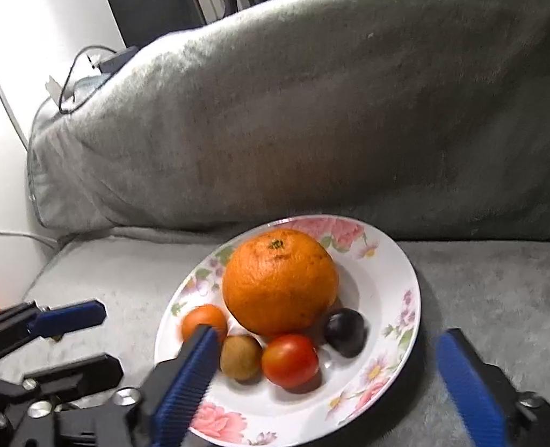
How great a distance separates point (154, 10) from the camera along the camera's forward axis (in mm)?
788

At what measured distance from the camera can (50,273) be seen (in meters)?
0.470

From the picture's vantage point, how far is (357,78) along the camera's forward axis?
0.593 ft

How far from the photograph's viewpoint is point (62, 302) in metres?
0.382

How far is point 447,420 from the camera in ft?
0.427

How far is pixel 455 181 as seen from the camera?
19.7 cm

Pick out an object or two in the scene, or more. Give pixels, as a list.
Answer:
- mandarin [202,321]

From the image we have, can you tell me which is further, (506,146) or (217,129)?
(217,129)

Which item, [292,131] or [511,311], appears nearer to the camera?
[511,311]

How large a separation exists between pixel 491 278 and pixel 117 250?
433 millimetres

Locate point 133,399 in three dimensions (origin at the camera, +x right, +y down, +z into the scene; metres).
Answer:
(-0.038, 0.044, 0.071)

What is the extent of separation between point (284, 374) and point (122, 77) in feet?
0.950

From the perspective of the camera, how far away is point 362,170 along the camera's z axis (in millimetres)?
222

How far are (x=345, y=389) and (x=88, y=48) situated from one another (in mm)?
516

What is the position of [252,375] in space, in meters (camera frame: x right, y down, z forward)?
(-0.017, 0.095, 0.195)

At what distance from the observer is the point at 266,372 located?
0.176m

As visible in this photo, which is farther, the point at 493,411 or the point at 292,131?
the point at 292,131

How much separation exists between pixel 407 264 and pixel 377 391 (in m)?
0.082
